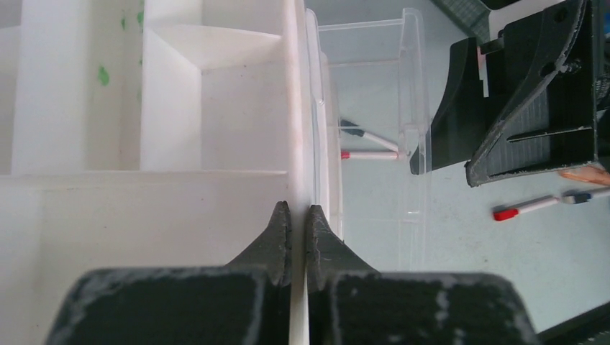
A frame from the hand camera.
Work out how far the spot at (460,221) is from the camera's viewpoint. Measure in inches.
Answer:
In this image, the depth of the spot at (460,221) is roughly 16.8 in.
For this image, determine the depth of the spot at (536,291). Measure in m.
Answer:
The spot at (536,291) sits 0.434 m from the camera.
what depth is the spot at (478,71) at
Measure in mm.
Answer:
Along the camera's viewing axis, the spot at (478,71) is 247 mm out.
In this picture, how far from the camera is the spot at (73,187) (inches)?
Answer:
Measured from the camera, the spot at (73,187) is 7.9 in away.
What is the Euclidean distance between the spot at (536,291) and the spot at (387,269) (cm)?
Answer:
The distance of the spot at (536,291) from the spot at (387,269) is about 22.6 cm.
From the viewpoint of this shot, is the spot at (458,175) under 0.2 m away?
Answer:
no
